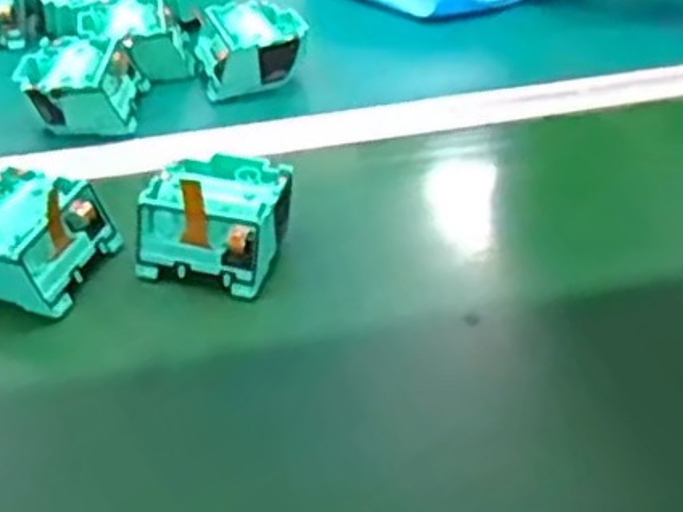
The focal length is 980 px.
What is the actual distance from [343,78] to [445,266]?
13.34 inches

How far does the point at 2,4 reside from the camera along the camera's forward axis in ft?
2.52

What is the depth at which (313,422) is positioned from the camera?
1.606ft

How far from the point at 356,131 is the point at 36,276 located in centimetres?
24.5

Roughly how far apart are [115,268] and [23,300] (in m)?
0.06

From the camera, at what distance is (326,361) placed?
500 mm

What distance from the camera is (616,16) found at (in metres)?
0.84

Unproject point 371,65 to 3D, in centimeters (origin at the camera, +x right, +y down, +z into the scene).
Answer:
(2.8, -17.6, 90.5)

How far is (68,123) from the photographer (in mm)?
655

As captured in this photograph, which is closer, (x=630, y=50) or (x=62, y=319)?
(x=62, y=319)

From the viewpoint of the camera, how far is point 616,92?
2.326ft

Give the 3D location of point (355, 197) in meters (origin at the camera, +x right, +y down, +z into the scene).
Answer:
(0.008, -0.037, 0.612)

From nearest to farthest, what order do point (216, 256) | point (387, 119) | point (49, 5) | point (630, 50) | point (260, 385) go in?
point (260, 385), point (216, 256), point (387, 119), point (49, 5), point (630, 50)

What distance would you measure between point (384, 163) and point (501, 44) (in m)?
0.30

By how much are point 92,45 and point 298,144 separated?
17.1 centimetres

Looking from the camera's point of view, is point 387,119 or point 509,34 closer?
point 387,119

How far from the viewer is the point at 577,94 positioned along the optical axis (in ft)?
2.30

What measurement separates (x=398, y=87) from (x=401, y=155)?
287 mm

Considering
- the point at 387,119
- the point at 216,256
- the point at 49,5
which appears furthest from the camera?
the point at 49,5

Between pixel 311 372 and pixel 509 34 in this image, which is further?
pixel 509 34

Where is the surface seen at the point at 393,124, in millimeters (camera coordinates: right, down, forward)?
(35, -89, 665)

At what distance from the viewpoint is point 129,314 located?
52.3cm

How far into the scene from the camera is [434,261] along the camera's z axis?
623mm
